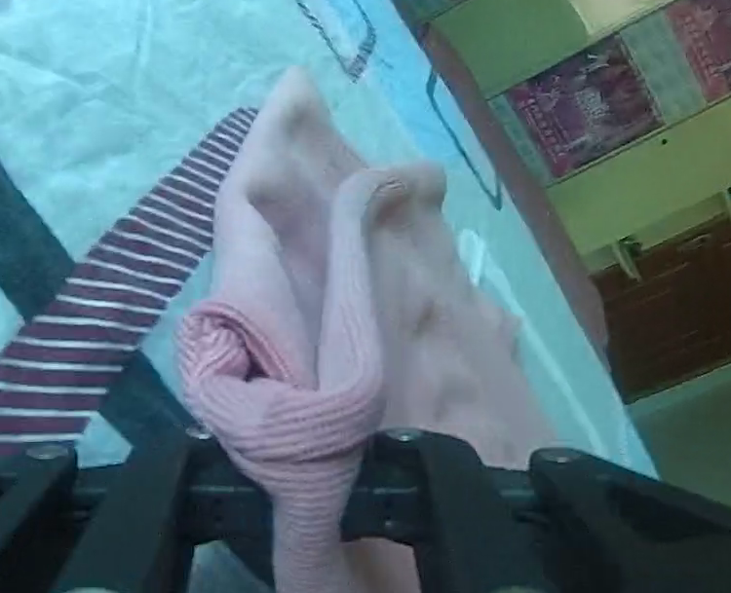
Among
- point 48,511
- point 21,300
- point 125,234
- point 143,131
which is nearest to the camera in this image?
point 48,511

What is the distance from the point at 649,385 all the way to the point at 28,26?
382.4 cm

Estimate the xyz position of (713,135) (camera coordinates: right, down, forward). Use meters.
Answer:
(1.283, -0.556, 2.387)

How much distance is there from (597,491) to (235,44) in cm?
22.9

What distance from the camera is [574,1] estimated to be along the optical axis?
2.220 m

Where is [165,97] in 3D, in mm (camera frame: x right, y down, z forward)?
(-61, -60, 209)

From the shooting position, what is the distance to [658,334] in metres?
3.410

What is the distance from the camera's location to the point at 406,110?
426 mm

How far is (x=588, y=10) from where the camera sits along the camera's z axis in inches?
87.76

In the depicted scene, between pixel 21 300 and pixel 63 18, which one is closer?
pixel 21 300

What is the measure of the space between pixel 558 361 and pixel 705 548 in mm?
450

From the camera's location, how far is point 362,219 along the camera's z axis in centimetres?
16.6

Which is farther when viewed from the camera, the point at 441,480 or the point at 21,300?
the point at 21,300

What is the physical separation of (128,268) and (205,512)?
0.082 metres

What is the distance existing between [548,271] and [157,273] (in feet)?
1.477

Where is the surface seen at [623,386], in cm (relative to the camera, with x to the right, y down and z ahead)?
(134.8, 48.4, 361.7)

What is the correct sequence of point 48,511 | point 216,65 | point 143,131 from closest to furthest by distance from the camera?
point 48,511
point 143,131
point 216,65

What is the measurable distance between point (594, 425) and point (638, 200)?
226.8 cm

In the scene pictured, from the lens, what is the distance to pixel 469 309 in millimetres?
339

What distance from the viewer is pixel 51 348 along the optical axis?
0.138 m

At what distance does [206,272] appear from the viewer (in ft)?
0.635

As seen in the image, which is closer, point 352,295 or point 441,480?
point 441,480

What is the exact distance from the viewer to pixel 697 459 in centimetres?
319.6
